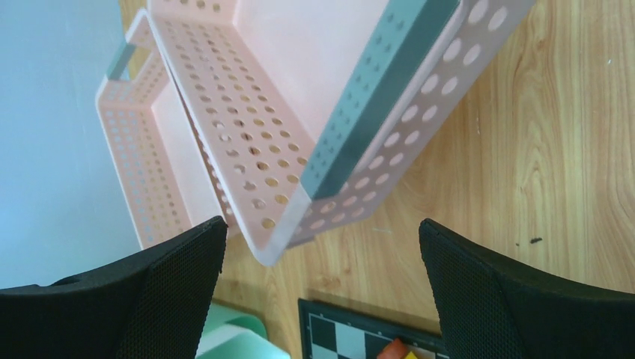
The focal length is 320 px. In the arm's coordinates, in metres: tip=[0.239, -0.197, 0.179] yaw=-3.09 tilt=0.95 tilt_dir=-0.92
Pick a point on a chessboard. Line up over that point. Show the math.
Chessboard: at (344, 334)
Where the gripper would land: (444, 185)
Offset right in the picture: about -0.086 m
Offset up in the picture: about -0.164 m
Picture right, in the arm's axes = (cos(yaw), sin(yaw)) = (cos(-3.09), sin(-3.09)) = (-0.999, -0.052)
Picture up, in the arm's axes = (-sin(yaw), cos(yaw)) = (0.052, -0.999)
Move = offset right * picture right + offset up * picture up = -0.086 * (-0.999, -0.052) + (-0.164) * (0.052, -0.999) = (0.077, 0.168) m
New position = tip + move = (0.239, -0.197) + (0.077, 0.168) = (0.316, -0.029) m
Distance to move = sqrt(0.077^2 + 0.168^2) = 0.185 m
Lined up already (within 0.02 m)? 0.185 >= 0.02, so no
